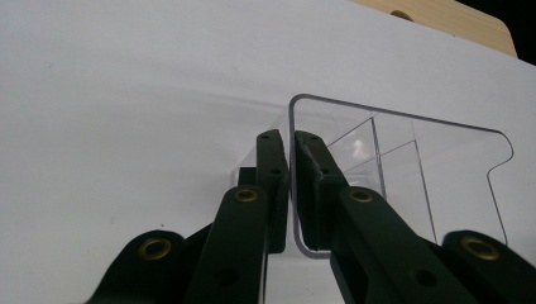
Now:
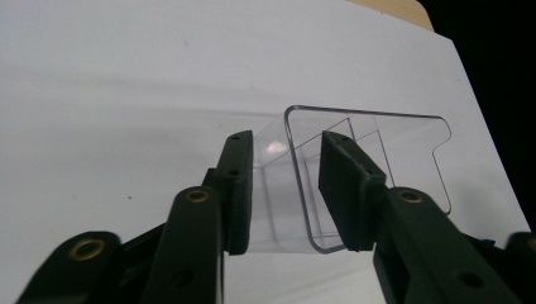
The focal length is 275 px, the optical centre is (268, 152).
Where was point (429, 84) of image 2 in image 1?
[501, 121]
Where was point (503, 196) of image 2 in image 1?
out of view
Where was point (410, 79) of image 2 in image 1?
[478, 114]
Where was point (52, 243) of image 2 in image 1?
[86, 263]
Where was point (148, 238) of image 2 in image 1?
on the gripper
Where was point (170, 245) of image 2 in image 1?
on the gripper
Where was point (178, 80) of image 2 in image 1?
[224, 106]
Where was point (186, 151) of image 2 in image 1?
[222, 181]
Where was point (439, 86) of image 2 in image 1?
[514, 124]
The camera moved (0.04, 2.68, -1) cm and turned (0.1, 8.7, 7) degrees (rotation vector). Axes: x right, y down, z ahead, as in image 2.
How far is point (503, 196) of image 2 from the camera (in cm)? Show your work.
Same point in image 1: out of view, so can't triangulate
Depth ≈ 40.0 cm
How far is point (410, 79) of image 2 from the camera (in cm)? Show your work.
Same point in image 1: (478, 114)
Lens distortion: small
With the camera's turn undone = (478, 114) rotated by (-0.1, -8.7, -7) degrees = (413, 97)
Disparity in y = 97 - 79 = 18 px
Pixels from centre = 97 - 152 = -55 px
Depth = (focal length * move down - pixels from centre * move ahead) / disparity = (275 * 2.68 - (-55) * (-1)) / 18 = (737 - 55) / 18 = 682 / 18 = 37.9 cm
